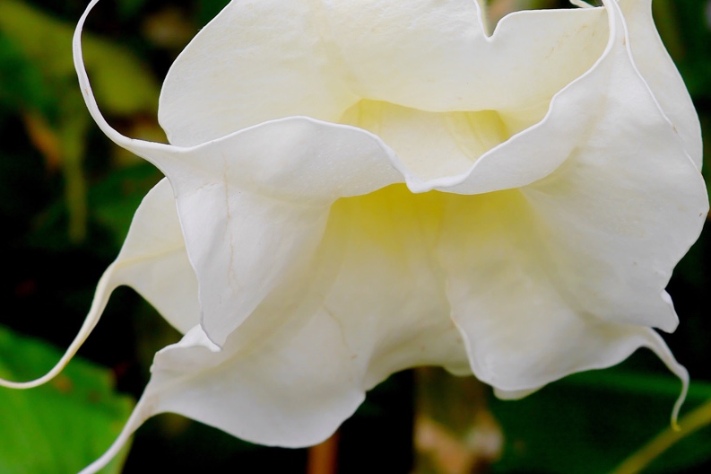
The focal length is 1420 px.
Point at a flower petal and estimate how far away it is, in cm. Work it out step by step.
Pixel: (364, 47)
Endpoints: (177, 58), (603, 39)
Span in the image = sqrt((603 - 177)^2 + (58 - 39)^2) = 426 px
Real span: about 8.9 cm
Distance from the camera = focal length * real span / span in the image = 1420 * 8.9 / 426 = 29.7 cm
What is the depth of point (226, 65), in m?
0.29
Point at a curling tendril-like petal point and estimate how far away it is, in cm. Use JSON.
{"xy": [91, 472], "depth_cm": 31.0}
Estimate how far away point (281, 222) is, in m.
0.30
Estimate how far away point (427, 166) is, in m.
0.32
